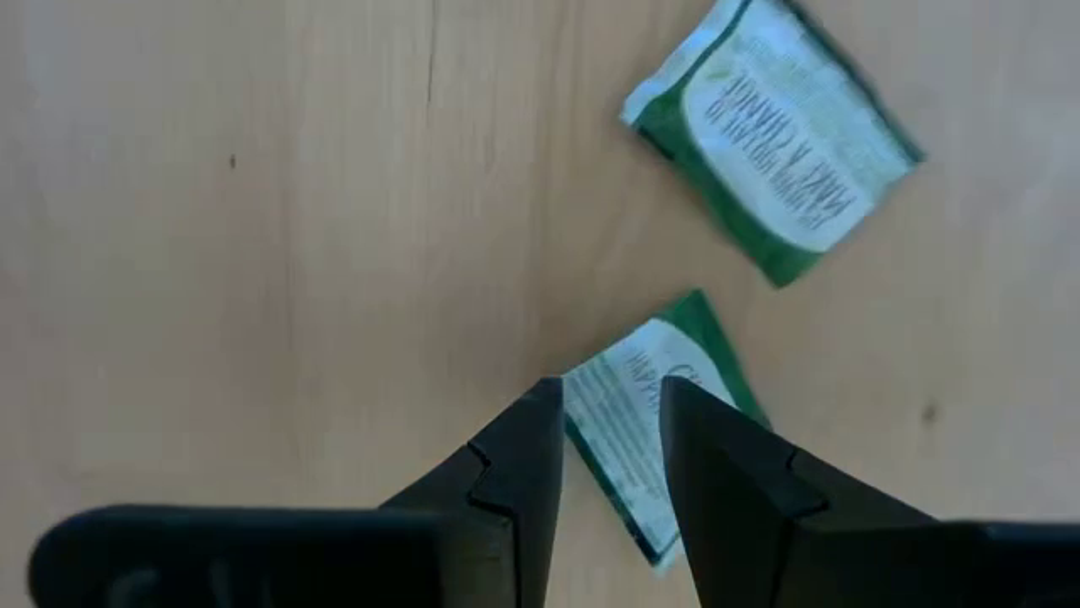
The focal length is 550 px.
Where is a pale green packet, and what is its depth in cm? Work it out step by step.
Pixel: (755, 108)
Edge pixels: (689, 39), (858, 222)
Size in pixels = sqrt((858 - 689)**2 + (222 - 39)**2) = 249 px
True size ~ 5.1 cm
Depth = focal length * true size / size in pixels = 550 * 5.1 / 249 = 11.3 cm
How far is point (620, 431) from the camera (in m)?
0.12
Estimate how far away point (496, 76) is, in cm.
10.7
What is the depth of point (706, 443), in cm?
7.7
